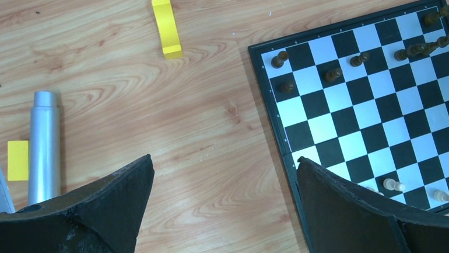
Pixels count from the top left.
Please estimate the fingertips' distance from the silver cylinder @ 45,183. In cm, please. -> Around 28 centimeters to the silver cylinder @ 45,183.
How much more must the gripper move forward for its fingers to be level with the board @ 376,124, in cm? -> That'd be 16 centimeters.
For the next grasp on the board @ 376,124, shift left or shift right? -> Easy: right.
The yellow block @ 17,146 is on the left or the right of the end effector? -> Left, as far as I can tell.
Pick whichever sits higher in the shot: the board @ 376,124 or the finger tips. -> In the shot, the board @ 376,124 appears higher than the finger tips.
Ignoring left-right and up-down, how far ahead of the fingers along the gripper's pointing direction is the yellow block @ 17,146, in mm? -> About 105 millimeters, forward only.
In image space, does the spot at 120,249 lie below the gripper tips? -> Yes.
